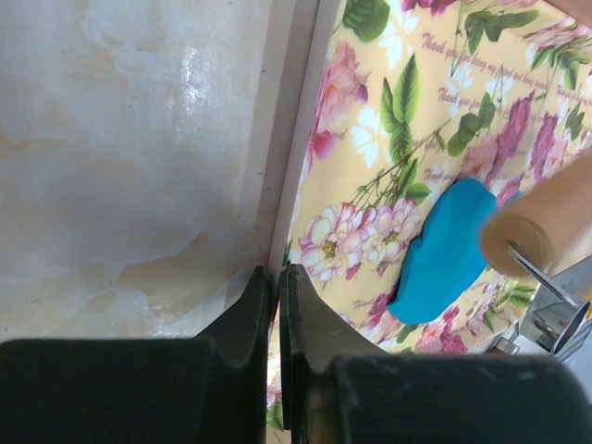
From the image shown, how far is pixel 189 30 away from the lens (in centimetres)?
9.8

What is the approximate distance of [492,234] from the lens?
0.590ft

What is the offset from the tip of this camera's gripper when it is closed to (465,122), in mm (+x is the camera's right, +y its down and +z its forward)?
(84, -65, 38)

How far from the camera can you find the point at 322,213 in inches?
6.00

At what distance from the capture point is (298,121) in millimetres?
128

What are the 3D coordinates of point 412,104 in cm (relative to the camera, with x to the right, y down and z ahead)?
(4.5, -4.6, 15.8)

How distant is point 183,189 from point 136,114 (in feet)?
0.083

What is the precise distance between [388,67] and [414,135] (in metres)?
0.036

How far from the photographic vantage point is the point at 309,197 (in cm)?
14.5

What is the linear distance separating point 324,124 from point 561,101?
0.190 m

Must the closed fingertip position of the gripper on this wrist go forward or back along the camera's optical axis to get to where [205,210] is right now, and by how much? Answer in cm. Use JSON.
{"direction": "back", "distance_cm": 2.6}

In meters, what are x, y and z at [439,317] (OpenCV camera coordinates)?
(0.096, 0.064, 0.270)

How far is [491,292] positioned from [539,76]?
17.1 cm

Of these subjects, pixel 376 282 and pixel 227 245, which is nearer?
pixel 227 245

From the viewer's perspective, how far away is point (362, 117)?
0.144 metres

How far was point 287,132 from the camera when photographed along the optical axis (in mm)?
129

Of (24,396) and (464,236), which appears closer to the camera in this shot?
(24,396)

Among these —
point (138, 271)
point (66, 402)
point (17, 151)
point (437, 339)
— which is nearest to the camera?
point (66, 402)

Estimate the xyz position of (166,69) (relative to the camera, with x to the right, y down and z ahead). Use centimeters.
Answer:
(-3.3, -3.8, 9.8)

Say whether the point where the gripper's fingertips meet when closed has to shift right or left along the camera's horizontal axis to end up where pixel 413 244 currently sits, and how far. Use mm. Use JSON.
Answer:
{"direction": "right", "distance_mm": 64}

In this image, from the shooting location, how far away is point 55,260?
0.327ft

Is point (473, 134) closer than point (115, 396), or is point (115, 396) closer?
point (115, 396)

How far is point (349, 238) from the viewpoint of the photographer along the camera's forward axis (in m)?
0.170

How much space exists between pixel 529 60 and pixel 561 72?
0.043 meters

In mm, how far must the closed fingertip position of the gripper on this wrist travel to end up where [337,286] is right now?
39

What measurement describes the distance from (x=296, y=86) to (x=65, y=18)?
0.213 feet

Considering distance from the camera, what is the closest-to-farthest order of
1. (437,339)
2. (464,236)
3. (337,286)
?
(337,286) → (464,236) → (437,339)
